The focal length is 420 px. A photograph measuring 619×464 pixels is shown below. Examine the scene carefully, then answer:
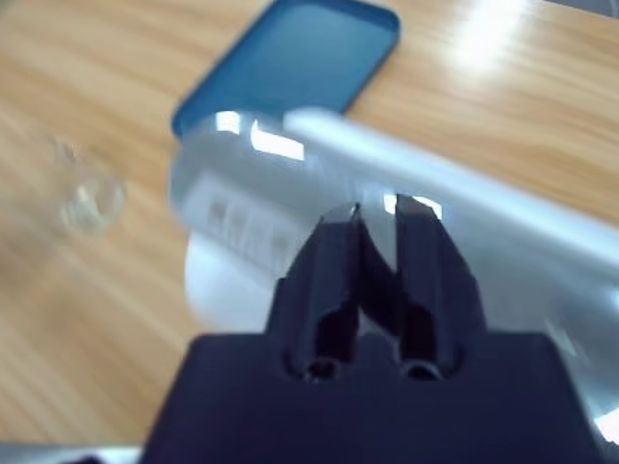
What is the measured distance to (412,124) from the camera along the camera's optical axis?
388 mm

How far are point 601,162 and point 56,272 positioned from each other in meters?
0.503

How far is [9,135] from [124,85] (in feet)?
0.476

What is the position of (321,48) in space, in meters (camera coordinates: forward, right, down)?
(0.454, 0.013, -0.196)

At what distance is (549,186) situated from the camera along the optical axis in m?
0.328

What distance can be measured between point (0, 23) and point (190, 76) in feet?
1.119

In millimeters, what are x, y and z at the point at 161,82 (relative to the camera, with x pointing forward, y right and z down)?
(499, -162, -166)

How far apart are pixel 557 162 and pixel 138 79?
0.454 meters

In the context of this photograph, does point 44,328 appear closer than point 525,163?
No

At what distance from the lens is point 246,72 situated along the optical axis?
0.469 metres

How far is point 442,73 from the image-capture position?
0.401 metres

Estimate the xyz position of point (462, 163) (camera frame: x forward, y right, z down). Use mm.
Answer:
(357, 135, -61)

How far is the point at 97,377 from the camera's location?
1.233ft

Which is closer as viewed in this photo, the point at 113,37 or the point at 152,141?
the point at 152,141

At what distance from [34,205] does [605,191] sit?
54.5 cm

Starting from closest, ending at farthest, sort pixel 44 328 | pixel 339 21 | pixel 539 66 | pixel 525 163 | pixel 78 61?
pixel 525 163, pixel 539 66, pixel 44 328, pixel 339 21, pixel 78 61

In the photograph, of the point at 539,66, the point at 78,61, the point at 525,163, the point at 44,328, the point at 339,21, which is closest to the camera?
the point at 525,163

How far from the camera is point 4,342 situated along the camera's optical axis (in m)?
0.416

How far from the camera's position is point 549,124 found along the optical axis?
0.349 metres

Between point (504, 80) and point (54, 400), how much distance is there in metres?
0.488

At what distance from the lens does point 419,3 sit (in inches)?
17.42

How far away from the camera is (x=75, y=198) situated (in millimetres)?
461

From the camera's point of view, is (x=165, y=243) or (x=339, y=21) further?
(x=339, y=21)
